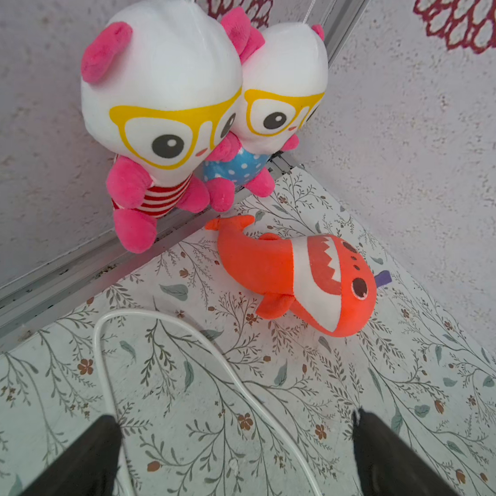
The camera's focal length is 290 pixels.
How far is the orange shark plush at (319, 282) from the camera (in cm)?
32.8
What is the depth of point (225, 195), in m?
0.36
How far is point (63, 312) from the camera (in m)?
0.28
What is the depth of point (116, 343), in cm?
28.4
